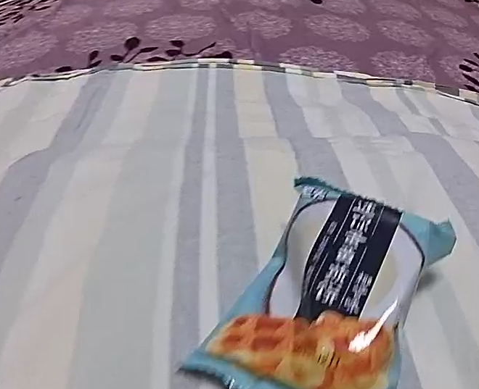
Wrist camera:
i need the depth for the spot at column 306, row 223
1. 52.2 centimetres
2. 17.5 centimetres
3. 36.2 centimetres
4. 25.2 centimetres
2. 17.5 centimetres
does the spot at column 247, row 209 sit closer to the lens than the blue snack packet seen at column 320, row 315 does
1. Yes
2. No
2. No
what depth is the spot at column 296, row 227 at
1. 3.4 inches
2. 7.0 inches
2. 7.0 inches
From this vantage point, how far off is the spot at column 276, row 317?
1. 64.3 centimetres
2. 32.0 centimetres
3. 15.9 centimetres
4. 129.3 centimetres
3. 15.9 centimetres
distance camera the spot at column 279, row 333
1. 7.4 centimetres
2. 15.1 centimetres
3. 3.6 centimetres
2. 15.1 centimetres
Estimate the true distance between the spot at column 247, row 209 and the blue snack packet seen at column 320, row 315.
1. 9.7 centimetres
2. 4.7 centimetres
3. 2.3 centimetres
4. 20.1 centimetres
1. 9.7 centimetres
